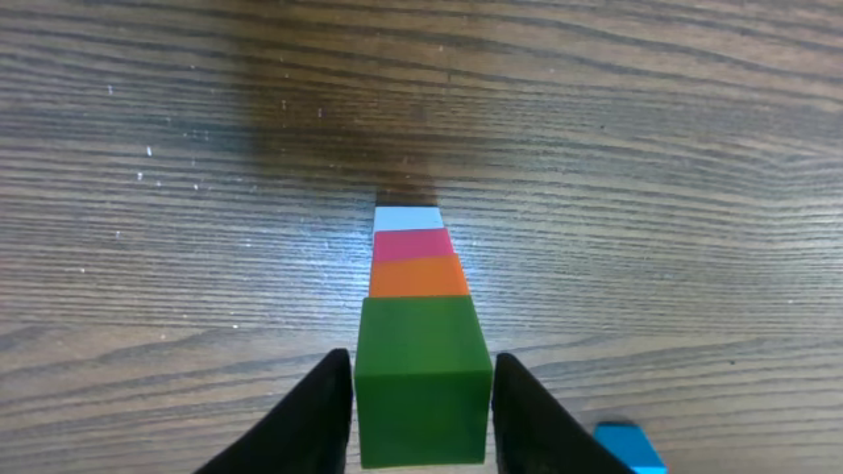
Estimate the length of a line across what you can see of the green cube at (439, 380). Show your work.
True span ≈ 2.6 cm
Opposite edges: (356, 382), (491, 380)
Apparent span = √((491 - 356)² + (382 - 380)²) = 135 px
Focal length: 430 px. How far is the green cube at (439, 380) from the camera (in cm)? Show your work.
Distance from the camera = focal length × true span / apparent span = 430 × 2.6 / 135 = 8.3 cm
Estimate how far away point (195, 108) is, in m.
0.155
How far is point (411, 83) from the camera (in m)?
0.157
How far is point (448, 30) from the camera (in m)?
0.151
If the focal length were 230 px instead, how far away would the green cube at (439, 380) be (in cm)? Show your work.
Distance from the camera = focal length × true span / apparent span = 230 × 2.6 / 135 = 4.4 cm
